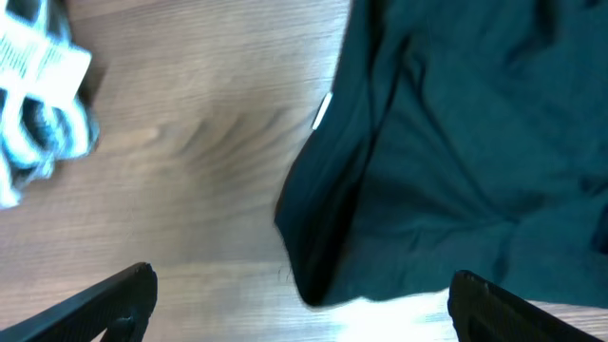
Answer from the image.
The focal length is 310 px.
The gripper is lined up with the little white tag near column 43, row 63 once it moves 16.1 cm left and 5.0 cm up.
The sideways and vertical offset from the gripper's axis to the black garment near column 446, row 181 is 10.7 cm right and 3.6 cm down.
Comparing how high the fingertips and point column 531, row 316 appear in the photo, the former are higher.
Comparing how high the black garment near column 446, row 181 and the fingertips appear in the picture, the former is higher.
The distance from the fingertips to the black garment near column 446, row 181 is 17.5 cm.
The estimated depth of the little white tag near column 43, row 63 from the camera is 18.8 cm.
